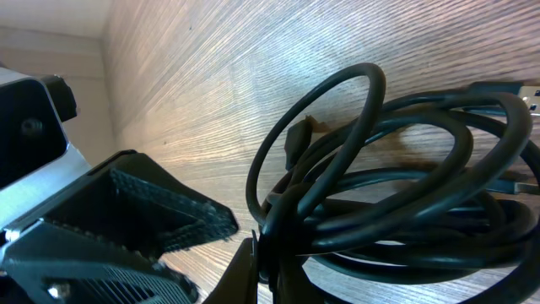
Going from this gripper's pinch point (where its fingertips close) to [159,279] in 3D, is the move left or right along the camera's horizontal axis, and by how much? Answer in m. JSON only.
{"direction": "left", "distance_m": 0.039}

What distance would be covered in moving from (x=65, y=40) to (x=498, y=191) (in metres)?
0.928

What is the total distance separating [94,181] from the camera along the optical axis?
14.3 centimetres

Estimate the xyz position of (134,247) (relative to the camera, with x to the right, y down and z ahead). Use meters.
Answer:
(-0.080, 0.058, 0.163)

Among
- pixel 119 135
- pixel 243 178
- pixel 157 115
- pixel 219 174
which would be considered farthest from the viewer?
pixel 119 135

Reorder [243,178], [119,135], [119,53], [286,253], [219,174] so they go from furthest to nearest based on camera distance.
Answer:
[119,135] → [119,53] → [219,174] → [243,178] → [286,253]

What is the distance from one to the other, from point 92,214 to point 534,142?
215mm

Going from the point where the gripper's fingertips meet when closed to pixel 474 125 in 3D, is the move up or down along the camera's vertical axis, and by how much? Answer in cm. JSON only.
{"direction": "up", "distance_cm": 4.7}

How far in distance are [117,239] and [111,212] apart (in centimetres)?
1.7

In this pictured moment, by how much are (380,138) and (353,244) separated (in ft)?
0.349

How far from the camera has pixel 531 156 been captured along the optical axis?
10.9 cm

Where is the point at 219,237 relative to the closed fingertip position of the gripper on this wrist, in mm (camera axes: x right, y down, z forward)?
(-23, 8, 41)

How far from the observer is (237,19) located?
0.891 feet

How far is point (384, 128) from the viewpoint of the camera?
6.18 inches

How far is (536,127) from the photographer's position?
0.395 feet

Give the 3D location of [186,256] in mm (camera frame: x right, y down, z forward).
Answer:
(-138, 179, 464)

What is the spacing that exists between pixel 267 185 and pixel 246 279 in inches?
8.05

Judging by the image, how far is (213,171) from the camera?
0.349 m

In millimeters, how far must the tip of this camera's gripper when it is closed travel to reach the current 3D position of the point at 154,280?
43

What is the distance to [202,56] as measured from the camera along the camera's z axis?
332mm

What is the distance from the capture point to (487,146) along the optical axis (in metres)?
0.133

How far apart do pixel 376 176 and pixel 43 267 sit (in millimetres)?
167

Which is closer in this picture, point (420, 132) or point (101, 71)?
point (420, 132)

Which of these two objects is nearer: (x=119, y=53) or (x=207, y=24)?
(x=207, y=24)

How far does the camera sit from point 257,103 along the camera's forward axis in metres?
0.264

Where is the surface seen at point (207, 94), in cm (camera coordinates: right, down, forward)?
(-7.4, -7.0, 33.7)

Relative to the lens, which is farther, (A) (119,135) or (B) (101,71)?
(B) (101,71)
